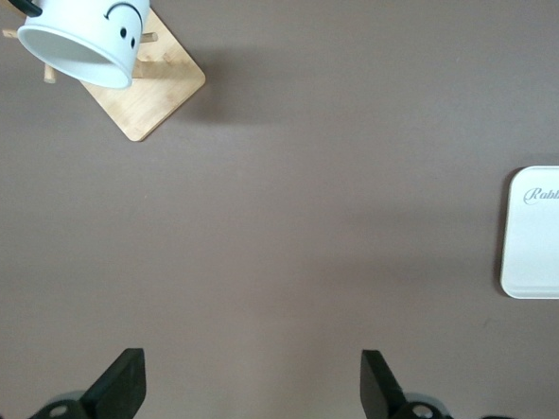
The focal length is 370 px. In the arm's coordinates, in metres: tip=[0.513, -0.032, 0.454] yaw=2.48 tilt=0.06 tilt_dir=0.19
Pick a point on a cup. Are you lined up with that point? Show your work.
Cup: pixel (87, 38)
Going straight down, the gripper lands at: (281, 230)
Offset right in the image ≈ -0.143 m
Offset up in the image ≈ 0.200 m
Image right, in the arm's axes = (cos(yaw), sin(yaw)) = (cos(2.48), sin(2.48)) = (-0.789, 0.614)
Image up, in the arm's axes = (-sin(yaw), cos(yaw)) = (-0.614, -0.789)
Move = offset right × image right + offset up × image up = -0.143 × (-0.789, 0.614) + 0.200 × (-0.614, -0.789) = (-0.010, -0.246) m
Target = tip + move = (0.513, -0.032) + (-0.010, -0.246) = (0.503, -0.278) m
Distance to move = √((-0.010)² + (-0.246)²) = 0.246 m
Lined up (within 0.02 m)? 0.246 ≥ 0.02, so no
